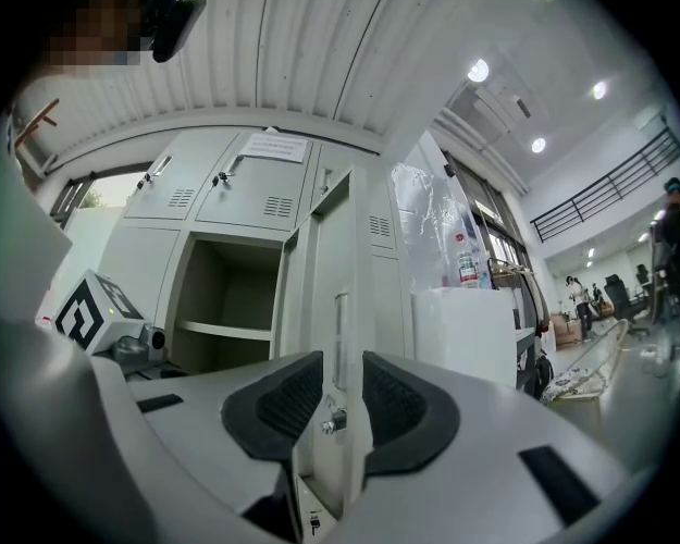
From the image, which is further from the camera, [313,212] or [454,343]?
[454,343]

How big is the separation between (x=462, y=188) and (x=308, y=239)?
3.619 m

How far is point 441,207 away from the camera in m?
0.686

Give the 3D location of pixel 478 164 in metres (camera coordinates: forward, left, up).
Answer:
(3.154, -3.716, 2.886)

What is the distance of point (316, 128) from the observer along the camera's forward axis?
1157 millimetres

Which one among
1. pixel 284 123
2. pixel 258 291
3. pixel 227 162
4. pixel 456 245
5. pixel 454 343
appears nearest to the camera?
pixel 454 343

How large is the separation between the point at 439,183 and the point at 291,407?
107.5 centimetres

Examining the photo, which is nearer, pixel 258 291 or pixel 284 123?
pixel 258 291

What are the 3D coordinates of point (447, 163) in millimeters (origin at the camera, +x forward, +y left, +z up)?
(1960, -1634, 1645)

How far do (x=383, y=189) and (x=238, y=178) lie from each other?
1.549ft

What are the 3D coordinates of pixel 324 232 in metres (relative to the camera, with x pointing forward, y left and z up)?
(0.234, 0.022, 0.058)

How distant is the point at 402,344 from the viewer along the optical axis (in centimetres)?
37.9

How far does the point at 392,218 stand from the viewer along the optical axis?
0.505 meters

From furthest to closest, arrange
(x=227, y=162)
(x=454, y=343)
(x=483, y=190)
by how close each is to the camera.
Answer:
(x=483, y=190), (x=227, y=162), (x=454, y=343)

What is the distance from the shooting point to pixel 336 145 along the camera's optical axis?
56.2 centimetres

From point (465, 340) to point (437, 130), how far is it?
170.77 inches

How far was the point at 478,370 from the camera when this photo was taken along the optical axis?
345 millimetres

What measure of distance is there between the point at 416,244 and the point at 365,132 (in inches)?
56.96

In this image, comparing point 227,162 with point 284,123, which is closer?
point 227,162

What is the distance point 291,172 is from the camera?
450 mm

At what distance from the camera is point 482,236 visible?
7.463ft

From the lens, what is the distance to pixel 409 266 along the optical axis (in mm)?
494

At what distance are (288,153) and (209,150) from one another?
0.285m
